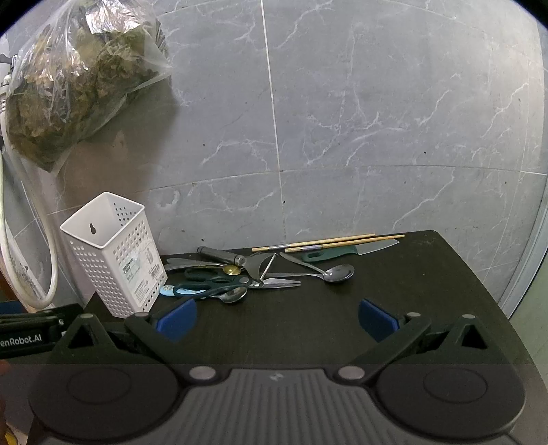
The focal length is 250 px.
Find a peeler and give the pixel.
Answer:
(233, 258)

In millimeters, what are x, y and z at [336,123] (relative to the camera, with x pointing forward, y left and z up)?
(366, -82, 175)

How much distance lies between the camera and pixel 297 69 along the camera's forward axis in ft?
1.048

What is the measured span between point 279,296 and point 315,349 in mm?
104

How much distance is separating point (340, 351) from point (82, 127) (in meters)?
0.429

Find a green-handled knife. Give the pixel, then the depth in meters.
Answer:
(346, 251), 0.437 meters

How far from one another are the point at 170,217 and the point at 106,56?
304 millimetres

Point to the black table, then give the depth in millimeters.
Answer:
[308, 318], 329 millimeters

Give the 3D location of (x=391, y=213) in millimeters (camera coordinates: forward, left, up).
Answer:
(451, -199, 45)

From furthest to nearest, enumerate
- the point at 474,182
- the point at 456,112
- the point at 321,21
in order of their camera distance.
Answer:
1. the point at 474,182
2. the point at 456,112
3. the point at 321,21

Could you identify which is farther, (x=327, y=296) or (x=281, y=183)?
(x=281, y=183)

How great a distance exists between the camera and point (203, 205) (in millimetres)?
432

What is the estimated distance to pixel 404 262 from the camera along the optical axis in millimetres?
402

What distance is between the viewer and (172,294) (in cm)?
37.8

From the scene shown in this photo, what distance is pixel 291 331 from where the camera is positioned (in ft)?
1.023

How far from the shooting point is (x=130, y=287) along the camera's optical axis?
0.313m

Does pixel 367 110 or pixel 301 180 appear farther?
pixel 301 180

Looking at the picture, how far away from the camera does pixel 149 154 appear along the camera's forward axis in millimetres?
376

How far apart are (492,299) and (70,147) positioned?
664 millimetres

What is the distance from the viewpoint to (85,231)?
0.298m

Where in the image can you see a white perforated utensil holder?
(114, 257)
